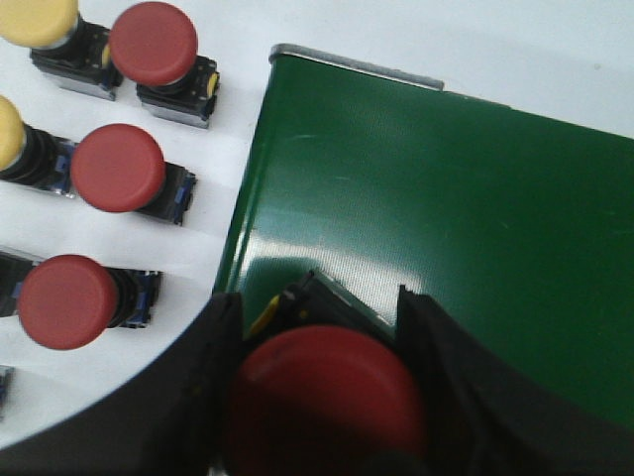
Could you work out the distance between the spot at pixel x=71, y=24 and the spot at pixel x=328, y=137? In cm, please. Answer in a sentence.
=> The real-world distance between the spot at pixel x=71, y=24 and the spot at pixel x=328, y=137 is approximately 12.4 centimeters.
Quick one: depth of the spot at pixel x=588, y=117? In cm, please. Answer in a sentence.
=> The photo places the spot at pixel x=588, y=117 at a depth of 30.0 centimeters.
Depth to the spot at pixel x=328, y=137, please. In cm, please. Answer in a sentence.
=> The camera depth at the spot at pixel x=328, y=137 is 21.8 centimeters.
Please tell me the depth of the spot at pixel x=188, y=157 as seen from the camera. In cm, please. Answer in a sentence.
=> Seen from the camera, the spot at pixel x=188, y=157 lies at a depth of 28.1 centimeters.
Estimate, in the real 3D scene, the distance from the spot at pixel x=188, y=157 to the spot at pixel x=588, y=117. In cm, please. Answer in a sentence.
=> The Euclidean distance from the spot at pixel x=188, y=157 to the spot at pixel x=588, y=117 measures 24.3 centimeters.
